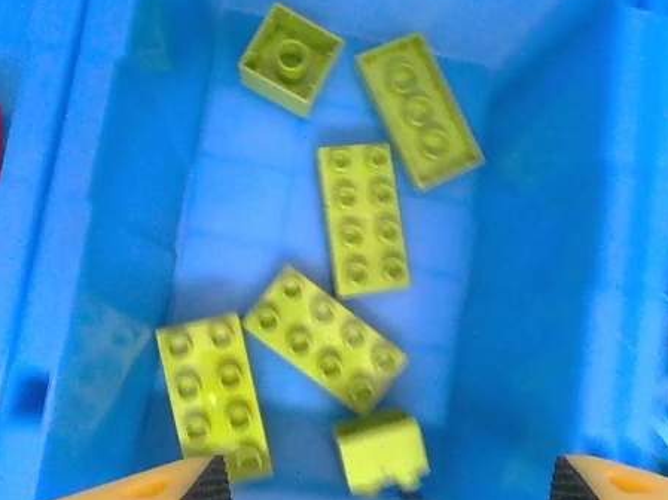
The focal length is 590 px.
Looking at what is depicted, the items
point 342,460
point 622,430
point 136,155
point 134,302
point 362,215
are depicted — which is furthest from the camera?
point 362,215

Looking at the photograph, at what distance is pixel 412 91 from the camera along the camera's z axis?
0.842ft

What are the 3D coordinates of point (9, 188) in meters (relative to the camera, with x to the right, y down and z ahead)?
(-0.075, -0.014, 0.141)

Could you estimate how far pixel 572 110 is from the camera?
18.7 cm

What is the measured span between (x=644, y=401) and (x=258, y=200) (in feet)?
0.551

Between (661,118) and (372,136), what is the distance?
0.419 feet

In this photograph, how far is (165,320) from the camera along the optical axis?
24.6 cm

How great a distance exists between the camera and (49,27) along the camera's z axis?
0.478 feet

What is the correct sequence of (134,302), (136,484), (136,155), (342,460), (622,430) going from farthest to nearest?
(342,460) > (134,302) > (136,155) > (622,430) > (136,484)

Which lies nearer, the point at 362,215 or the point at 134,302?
the point at 134,302

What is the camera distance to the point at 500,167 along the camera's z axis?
24.3 cm

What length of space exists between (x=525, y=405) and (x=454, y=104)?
13.4 centimetres

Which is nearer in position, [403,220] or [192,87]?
[192,87]

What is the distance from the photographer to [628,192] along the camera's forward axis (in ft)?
0.519

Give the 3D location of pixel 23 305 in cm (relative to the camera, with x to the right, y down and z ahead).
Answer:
(-7.1, 1.3, 13.8)

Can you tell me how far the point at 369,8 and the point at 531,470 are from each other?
7.34 inches

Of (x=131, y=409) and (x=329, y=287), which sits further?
(x=329, y=287)

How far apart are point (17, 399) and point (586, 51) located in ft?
0.614

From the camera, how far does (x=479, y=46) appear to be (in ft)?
0.835

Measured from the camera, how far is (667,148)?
0.161 metres

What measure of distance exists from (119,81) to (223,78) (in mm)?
113

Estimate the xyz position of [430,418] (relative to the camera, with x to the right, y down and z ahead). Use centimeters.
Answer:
(4.2, 7.4, 25.2)

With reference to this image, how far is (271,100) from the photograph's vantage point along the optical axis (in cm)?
26.0
